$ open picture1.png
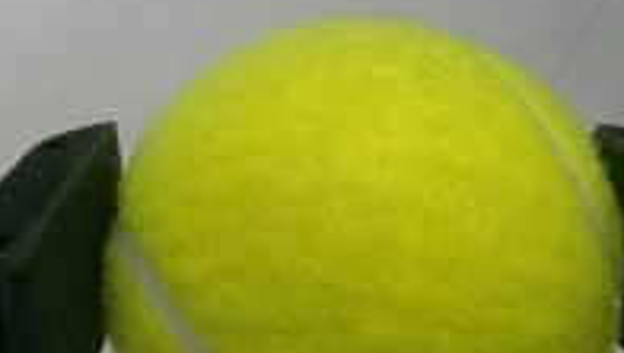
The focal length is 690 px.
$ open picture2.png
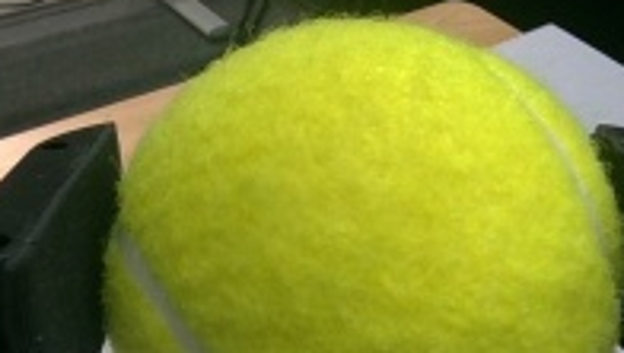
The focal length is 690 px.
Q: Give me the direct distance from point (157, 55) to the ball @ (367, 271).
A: around 182.8 centimetres
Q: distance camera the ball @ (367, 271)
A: around 7.7 centimetres
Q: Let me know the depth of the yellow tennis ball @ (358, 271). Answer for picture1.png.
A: around 7.8 centimetres
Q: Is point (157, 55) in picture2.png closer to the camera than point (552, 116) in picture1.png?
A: nope
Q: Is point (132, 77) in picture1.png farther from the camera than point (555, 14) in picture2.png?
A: nope
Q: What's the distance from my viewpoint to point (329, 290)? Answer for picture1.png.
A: around 7.8 centimetres
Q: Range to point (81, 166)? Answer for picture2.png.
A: around 9.4 centimetres
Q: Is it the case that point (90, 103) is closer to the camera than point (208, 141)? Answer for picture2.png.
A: nope
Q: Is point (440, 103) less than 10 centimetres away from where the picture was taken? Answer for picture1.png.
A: yep
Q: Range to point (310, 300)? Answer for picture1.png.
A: around 7.9 centimetres
